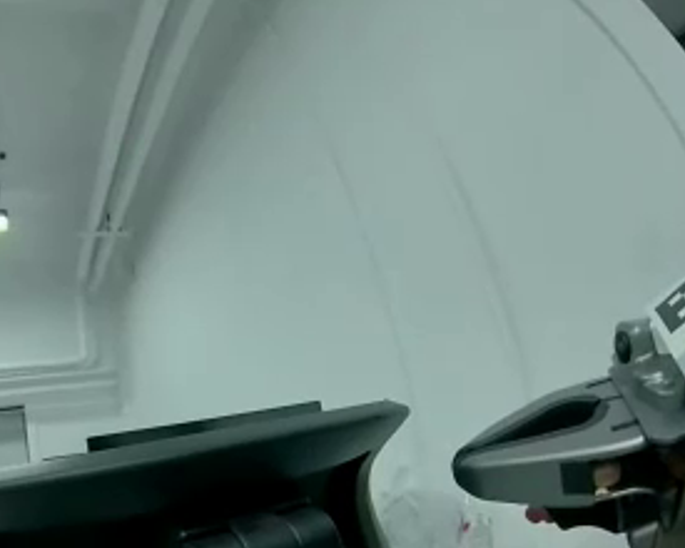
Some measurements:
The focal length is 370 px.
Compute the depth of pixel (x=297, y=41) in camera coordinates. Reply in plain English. I'd estimate 1.48 meters.
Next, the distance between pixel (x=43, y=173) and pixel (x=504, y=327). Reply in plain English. The distance is about 3.17 meters.
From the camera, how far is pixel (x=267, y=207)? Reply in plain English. Somewhere near 1.60 meters.
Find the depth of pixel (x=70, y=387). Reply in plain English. About 2.84 meters from the camera.
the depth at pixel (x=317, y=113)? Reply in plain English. Pixel (x=317, y=113) sits about 1.40 meters away.
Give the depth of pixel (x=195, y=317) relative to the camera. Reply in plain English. Estimated at 2.08 meters.
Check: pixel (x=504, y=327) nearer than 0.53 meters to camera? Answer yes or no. No
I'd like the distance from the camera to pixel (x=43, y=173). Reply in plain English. About 2.39 meters from the camera.
